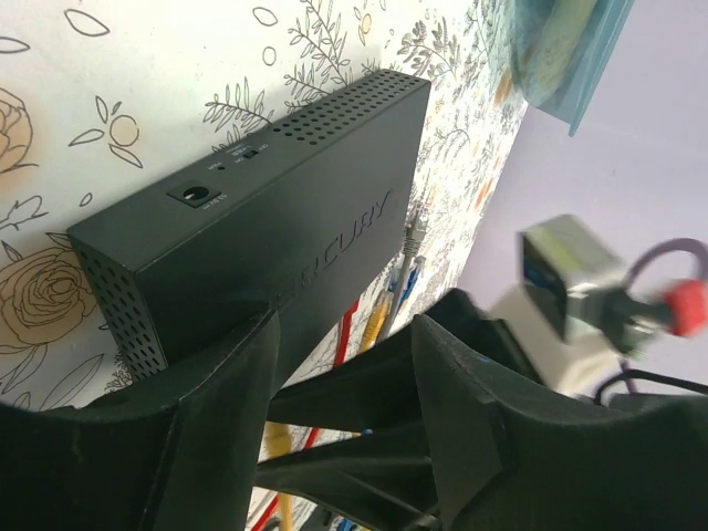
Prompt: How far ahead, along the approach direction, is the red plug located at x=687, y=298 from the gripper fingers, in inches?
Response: About 0.4 in.

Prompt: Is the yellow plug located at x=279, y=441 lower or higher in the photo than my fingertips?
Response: In the photo, the yellow plug located at x=279, y=441 appears lower than the fingertips.

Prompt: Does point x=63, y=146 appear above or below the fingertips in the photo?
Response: In the photo, point x=63, y=146 is above the fingertips.

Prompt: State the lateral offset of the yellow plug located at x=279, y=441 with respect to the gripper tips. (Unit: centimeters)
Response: Approximately 3.6 cm to the left.

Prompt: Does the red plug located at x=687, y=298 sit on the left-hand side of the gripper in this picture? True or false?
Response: false

